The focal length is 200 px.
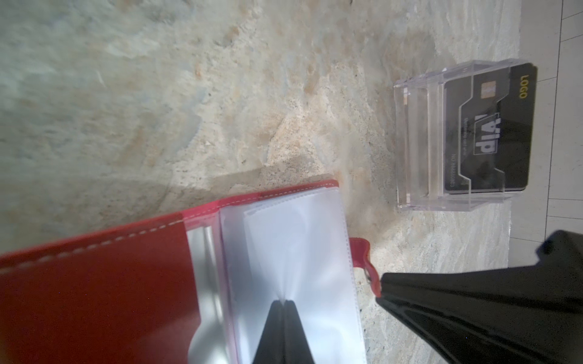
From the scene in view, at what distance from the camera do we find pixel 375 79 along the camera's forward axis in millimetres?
156

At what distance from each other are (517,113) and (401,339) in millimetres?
214

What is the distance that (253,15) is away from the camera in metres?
0.099

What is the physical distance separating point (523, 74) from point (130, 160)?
0.858ft

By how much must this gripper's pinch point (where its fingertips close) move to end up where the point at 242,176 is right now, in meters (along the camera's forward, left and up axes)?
(0.007, 0.019, 0.058)

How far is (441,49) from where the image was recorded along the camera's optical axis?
21.6 cm

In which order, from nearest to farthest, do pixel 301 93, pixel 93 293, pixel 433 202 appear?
pixel 93 293 → pixel 301 93 → pixel 433 202

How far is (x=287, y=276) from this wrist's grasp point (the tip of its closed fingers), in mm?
21

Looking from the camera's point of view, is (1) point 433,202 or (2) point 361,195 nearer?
(2) point 361,195

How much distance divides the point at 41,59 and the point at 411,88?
229 mm

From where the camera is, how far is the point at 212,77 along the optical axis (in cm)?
9.1

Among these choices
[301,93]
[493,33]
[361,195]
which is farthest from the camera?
[493,33]

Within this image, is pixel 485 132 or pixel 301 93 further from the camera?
pixel 485 132

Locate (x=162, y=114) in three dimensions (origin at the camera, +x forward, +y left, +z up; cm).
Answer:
(8.1, 4.8, 2.9)

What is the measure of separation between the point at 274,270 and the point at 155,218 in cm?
6.1

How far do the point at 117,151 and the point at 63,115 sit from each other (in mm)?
17

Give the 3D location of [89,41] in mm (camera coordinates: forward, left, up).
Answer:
(68, 65, 47)

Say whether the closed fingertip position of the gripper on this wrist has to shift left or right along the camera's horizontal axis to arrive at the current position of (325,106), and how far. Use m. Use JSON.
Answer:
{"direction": "right", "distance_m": 0.028}

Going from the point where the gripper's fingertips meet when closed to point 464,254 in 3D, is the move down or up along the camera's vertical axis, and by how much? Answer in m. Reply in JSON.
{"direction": "down", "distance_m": 0.035}

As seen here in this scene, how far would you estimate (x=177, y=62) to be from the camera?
8.3cm

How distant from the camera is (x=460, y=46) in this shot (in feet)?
0.800

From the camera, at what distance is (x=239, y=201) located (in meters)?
0.100

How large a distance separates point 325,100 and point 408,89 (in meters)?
0.106

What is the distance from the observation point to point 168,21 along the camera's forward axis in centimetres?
8.0

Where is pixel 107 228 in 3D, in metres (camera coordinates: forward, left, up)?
(0.073, 0.063, -0.012)

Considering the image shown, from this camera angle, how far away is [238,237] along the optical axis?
0.098 meters

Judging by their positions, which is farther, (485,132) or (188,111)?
(485,132)
